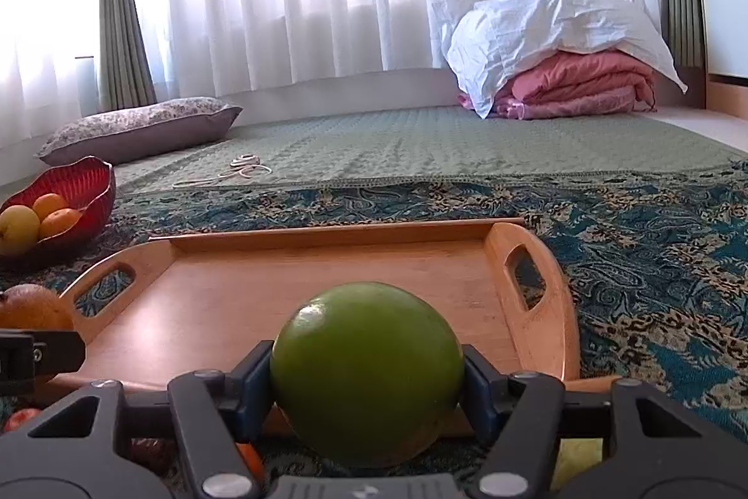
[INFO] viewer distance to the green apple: 11 cm
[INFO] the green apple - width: 5 cm
